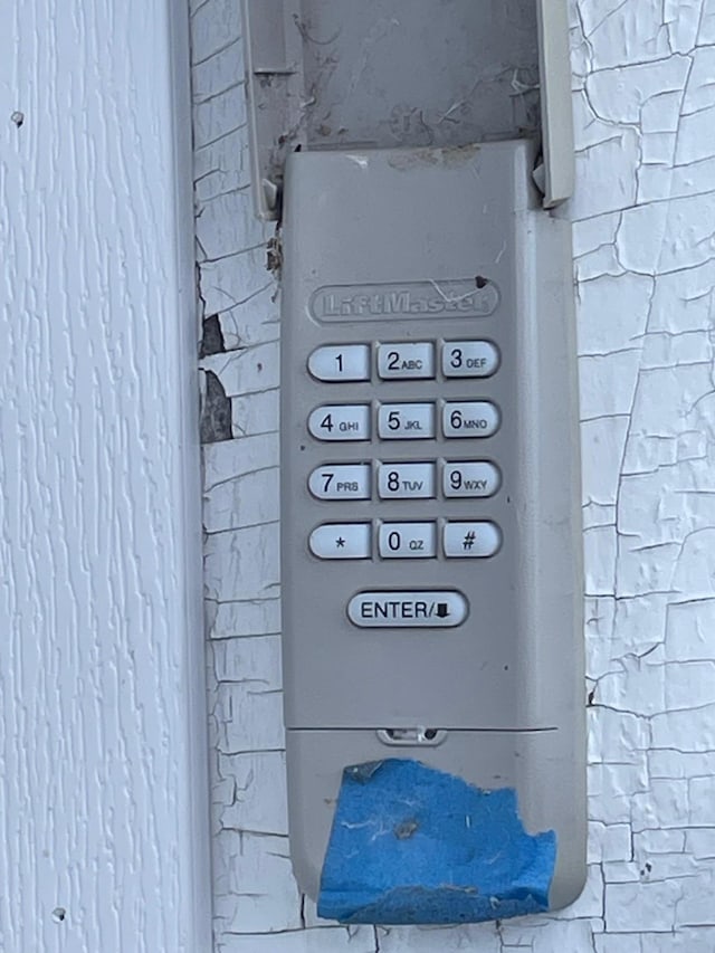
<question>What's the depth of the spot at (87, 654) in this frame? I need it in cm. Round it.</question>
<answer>~39 centimeters</answer>
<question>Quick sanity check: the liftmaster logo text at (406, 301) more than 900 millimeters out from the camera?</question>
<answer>nope</answer>
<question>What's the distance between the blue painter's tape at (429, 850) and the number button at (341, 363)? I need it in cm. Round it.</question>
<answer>~8 centimeters</answer>
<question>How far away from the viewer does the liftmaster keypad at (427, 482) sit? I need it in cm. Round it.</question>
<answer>~38 centimeters</answer>
